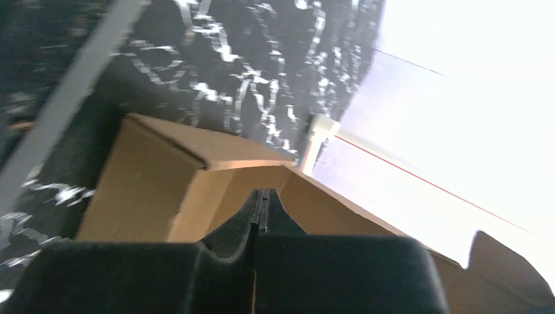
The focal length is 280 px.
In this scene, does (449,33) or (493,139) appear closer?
(449,33)

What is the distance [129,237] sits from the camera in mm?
158

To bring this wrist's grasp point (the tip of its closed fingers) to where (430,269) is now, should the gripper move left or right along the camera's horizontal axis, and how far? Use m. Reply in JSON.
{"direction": "right", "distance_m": 0.025}

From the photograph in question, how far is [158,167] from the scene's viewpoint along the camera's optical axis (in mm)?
151

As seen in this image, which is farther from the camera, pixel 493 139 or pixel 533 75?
pixel 493 139

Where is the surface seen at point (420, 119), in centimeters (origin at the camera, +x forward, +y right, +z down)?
(79.2, 39.9, -11.4)

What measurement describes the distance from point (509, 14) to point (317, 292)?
2.404ft

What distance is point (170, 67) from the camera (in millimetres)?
177

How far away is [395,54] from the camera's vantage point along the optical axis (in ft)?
2.710

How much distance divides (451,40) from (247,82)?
2.081 ft

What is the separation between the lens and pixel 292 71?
347mm

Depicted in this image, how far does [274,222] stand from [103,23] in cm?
12.1

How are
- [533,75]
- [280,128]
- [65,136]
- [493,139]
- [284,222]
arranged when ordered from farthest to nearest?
1. [493,139]
2. [533,75]
3. [280,128]
4. [65,136]
5. [284,222]

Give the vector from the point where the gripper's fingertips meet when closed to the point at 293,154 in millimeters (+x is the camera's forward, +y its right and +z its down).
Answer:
(391, 37, -29)

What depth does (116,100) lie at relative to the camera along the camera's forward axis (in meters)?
0.154

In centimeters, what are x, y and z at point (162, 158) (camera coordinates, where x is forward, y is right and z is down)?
(15.1, -6.1, -0.1)

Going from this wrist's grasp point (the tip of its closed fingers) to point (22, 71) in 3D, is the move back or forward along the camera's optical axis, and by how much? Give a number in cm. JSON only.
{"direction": "back", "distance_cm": 3.6}

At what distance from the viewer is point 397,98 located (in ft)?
2.675

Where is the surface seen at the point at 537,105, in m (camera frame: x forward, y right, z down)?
(0.723, 0.669, -0.140)

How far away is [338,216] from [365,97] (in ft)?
2.180

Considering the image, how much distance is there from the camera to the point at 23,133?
0.408 ft

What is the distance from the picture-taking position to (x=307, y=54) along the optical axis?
364 millimetres

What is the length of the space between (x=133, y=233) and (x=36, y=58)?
0.094m

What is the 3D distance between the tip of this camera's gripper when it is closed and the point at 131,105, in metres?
0.093

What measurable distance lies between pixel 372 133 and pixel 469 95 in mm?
280

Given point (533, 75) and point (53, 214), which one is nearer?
point (53, 214)

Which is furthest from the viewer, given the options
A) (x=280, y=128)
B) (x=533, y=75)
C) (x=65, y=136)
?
(x=533, y=75)
